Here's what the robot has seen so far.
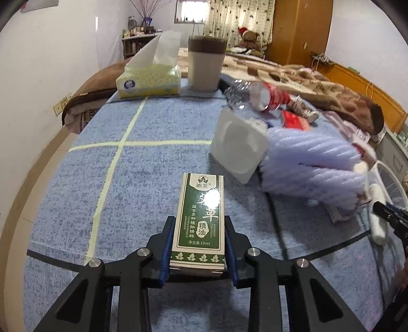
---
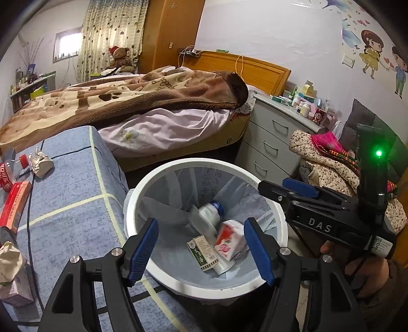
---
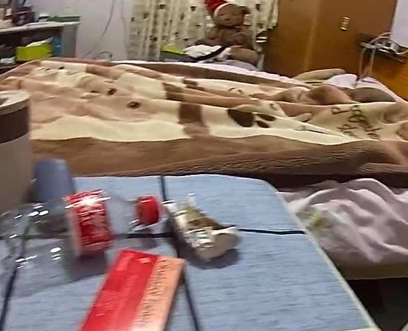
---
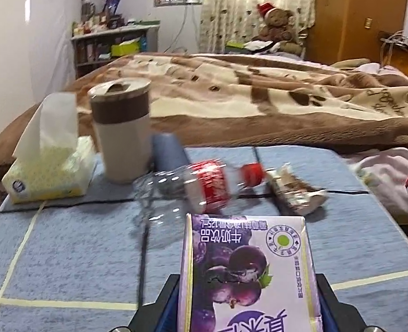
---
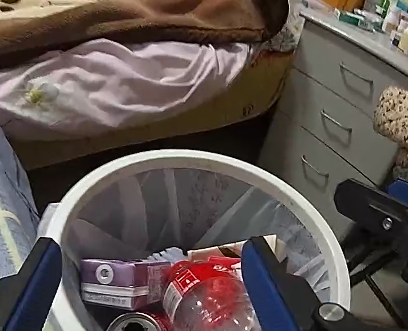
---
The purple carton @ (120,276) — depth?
0.248 m
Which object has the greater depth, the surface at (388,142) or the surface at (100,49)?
The surface at (388,142)
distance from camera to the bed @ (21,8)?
0.752 m
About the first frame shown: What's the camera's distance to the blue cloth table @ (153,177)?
0.162 m
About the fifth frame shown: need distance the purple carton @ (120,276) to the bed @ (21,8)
0.809 m
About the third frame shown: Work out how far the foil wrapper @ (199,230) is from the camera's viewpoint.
0.350 m
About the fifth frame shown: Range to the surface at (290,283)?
0.094 m
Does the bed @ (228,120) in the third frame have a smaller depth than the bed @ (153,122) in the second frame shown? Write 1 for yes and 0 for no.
0
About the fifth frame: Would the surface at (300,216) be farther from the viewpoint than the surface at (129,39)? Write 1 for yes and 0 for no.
0
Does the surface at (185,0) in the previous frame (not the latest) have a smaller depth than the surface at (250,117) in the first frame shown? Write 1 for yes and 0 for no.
0
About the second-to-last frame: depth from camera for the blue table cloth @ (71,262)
0.262 m
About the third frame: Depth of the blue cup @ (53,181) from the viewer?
0.414 m
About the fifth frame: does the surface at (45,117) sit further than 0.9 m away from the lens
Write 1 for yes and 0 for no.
0
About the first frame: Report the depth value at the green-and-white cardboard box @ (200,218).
0.096 m
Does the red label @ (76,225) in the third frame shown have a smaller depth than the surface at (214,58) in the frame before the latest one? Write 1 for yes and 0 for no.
1
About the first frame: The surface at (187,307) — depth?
0.083 m
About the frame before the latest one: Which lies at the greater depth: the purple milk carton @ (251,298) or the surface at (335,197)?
The surface at (335,197)
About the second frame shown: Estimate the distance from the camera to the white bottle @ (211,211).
0.323 m
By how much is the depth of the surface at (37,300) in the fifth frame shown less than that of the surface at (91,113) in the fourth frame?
0.262 m
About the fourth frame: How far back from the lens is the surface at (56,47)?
1.816 m
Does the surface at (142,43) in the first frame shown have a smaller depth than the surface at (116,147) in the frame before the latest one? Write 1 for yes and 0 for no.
0
